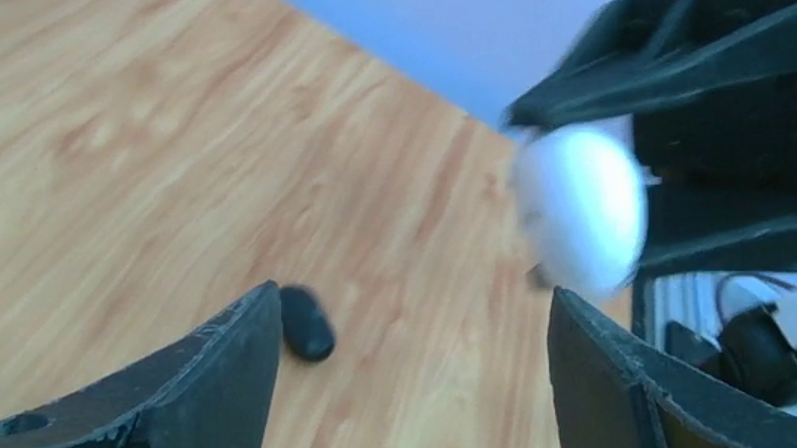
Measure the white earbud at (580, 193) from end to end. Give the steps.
Actual size ≈ 4.4 cm
Edge pixels: (567, 126), (602, 300)
Size in the image = √((602 − 567)² + (300 − 126)²) = 177 px
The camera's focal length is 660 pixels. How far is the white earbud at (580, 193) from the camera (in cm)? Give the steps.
Distance = focal length × actual size / size in the image = 660 × 4.4 / 177 = 16.4 cm
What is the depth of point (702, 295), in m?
0.833
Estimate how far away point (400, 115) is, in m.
0.771
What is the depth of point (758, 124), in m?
0.206
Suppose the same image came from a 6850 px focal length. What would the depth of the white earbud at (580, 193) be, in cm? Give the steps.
Distance = focal length × actual size / size in the image = 6850 × 4.4 / 177 = 170.3 cm
